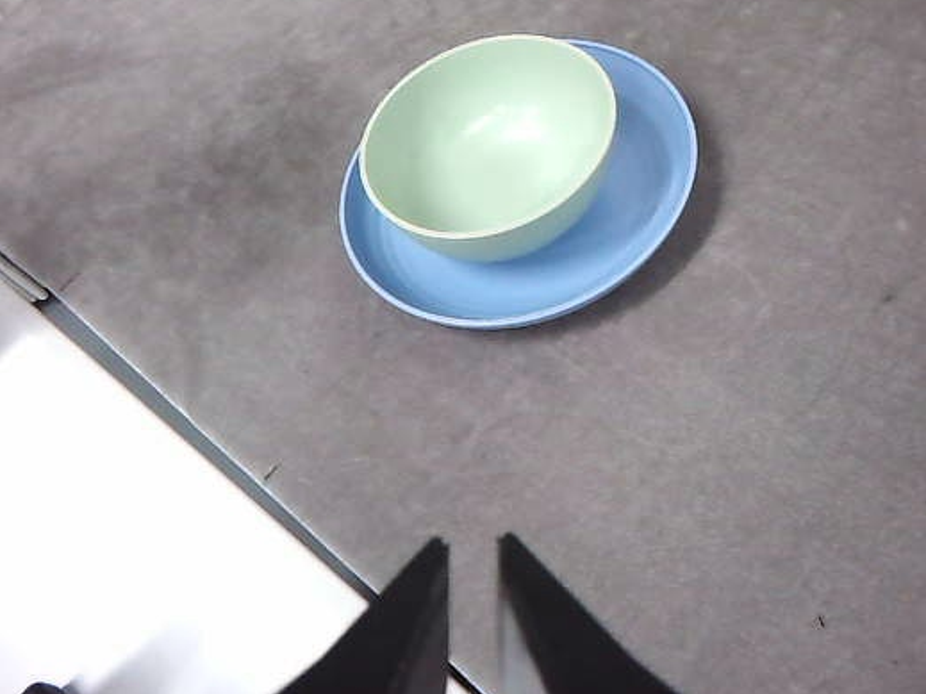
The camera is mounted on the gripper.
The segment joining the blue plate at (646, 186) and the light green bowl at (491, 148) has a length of 9.6 cm.
